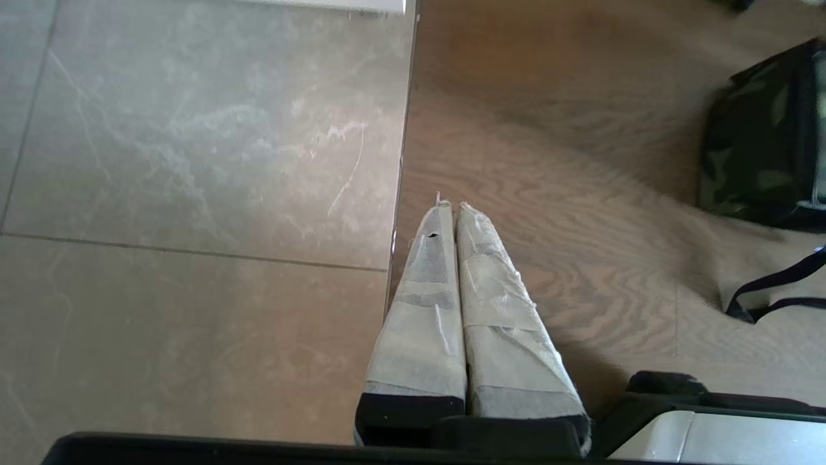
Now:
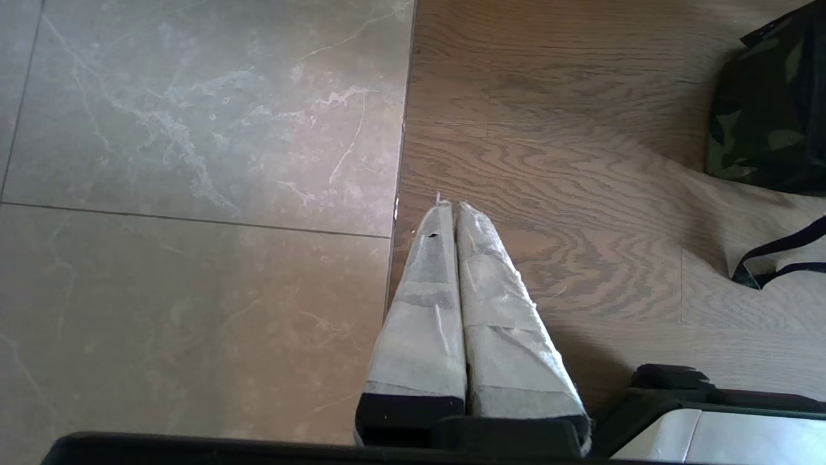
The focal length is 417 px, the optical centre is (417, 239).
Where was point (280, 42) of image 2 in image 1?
[281, 77]
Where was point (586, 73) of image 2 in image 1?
[581, 109]
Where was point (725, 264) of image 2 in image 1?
[718, 298]
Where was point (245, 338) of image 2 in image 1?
[242, 371]
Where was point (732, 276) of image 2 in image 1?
[726, 310]
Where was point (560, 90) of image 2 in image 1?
[555, 125]
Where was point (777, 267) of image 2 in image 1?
[770, 302]
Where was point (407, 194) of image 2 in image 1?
[405, 228]
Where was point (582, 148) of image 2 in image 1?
[577, 182]
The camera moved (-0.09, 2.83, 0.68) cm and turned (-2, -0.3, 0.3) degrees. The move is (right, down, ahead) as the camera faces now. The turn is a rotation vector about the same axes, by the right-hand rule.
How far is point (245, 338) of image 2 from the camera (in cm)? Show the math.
In image 1: (242, 371)
Lens distortion: small
With the camera's turn undone = (242, 371) rotated by (2, 0.3, -0.3) degrees = (247, 356)
Parallax in y = 356 − 338 = 18 px
Pixels from centre = 356 − 239 = 117 px
Depth = (focal length × move down − pixels from centre × move ahead) ÷ parallax = (417 × 2.83 − 117 × 0.68) ÷ 18 = (1180.11 − 79.56) ÷ 18 = 1100.55 ÷ 18 = 61.1 cm
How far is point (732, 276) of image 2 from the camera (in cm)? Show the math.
In image 1: (726, 310)
Lens distortion: small
With the camera's turn undone = (726, 310) rotated by (2, 0.3, -0.3) degrees = (728, 294)
Parallax in y = 294 − 276 = 18 px
Pixels from centre = 294 − 239 = 55 px
Depth = (focal length × move down − pixels from centre × move ahead) ÷ parallax = (417 × 2.83 − 55 × 0.68) ÷ 18 = (1180.11 − 37.4) ÷ 18 = 1142.71 ÷ 18 = 63.5 cm
